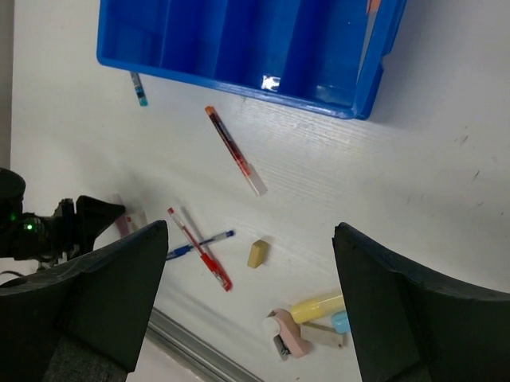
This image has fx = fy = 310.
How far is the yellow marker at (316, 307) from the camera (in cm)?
35.6
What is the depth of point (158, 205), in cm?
50.3
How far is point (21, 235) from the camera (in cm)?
40.5
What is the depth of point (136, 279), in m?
0.113
